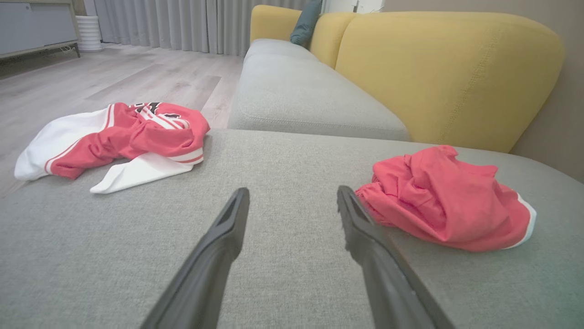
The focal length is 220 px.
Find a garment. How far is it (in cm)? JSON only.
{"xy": [435, 195], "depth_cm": 21.1}
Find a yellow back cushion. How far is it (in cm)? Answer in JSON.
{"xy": [459, 69], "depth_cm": 58.6}
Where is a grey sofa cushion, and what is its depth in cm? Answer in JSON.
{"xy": [96, 249], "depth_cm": 19.2}
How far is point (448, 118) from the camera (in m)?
0.630
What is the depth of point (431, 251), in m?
0.233
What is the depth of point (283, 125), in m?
0.608
